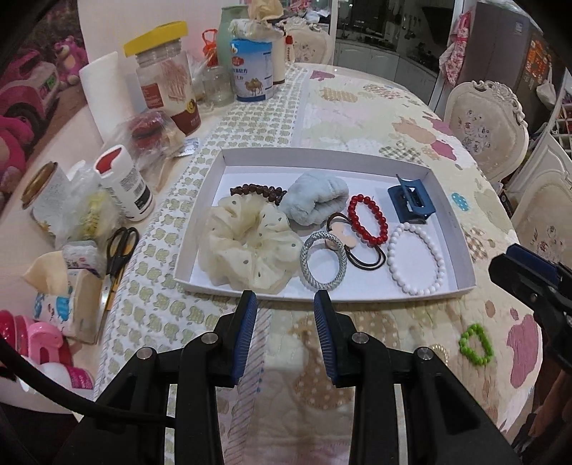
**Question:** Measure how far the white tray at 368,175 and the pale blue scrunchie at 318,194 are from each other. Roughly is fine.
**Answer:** Approximately 14 cm.

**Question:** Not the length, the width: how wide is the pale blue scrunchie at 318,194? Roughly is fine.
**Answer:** I'd estimate 6 cm.

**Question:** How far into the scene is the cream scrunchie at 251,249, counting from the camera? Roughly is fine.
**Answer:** The camera is 21 cm from the cream scrunchie at 251,249.

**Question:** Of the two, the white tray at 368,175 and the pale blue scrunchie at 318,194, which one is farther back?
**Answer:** The white tray is deeper.

